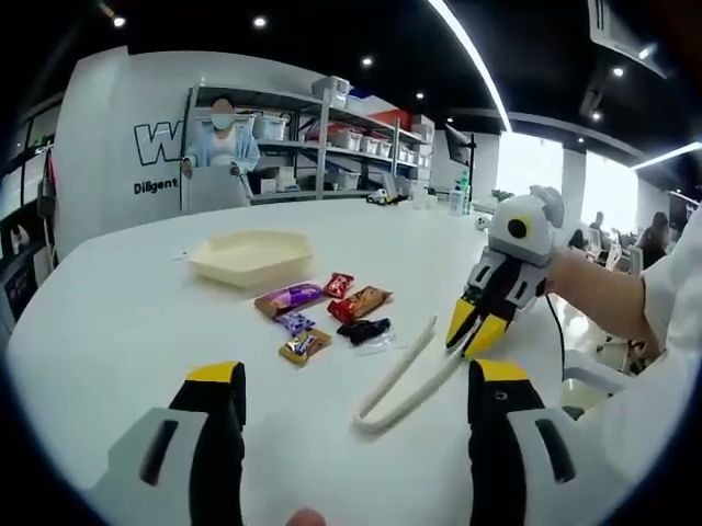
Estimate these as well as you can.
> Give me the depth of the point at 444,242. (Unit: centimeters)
57.8 centimeters
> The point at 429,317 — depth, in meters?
0.250 meters
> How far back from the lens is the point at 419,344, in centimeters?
20.3 centimeters
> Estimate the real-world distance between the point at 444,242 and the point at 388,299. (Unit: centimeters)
36.4 centimeters
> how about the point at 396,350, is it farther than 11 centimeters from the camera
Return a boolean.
true
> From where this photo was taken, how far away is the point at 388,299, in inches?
11.3 inches
